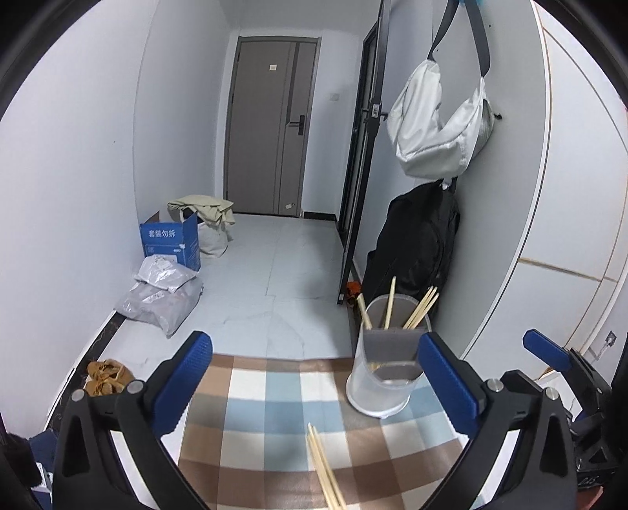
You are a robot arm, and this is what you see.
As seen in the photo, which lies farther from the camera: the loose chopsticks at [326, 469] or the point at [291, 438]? the point at [291, 438]
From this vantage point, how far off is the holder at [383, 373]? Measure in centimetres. approximately 28.4 centimetres
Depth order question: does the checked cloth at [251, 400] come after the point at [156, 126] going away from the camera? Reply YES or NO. NO
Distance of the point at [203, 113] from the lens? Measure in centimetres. approximately 141.9 centimetres
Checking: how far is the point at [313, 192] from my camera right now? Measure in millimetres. approximately 2185 millimetres
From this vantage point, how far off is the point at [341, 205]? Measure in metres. approximately 2.060 metres
